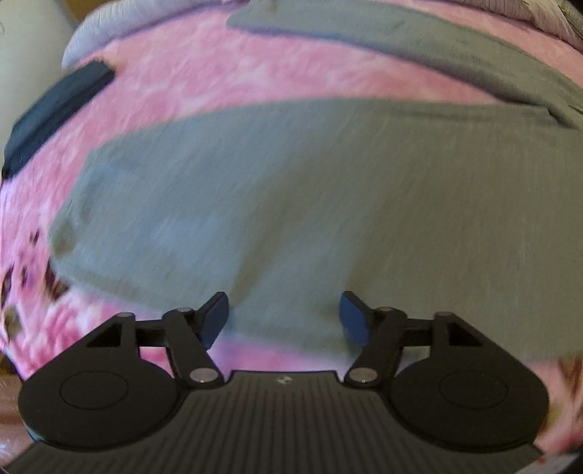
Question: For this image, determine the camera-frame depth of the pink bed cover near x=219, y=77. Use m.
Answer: 0.292 m.

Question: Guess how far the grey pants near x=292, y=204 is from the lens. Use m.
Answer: 0.183 m.

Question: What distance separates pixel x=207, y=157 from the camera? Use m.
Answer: 0.220 m.

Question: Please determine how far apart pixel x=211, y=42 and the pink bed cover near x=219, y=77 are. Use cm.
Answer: 13.6 cm.

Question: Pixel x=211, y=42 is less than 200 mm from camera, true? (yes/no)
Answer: No.

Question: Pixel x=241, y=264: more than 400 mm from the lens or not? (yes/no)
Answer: No.

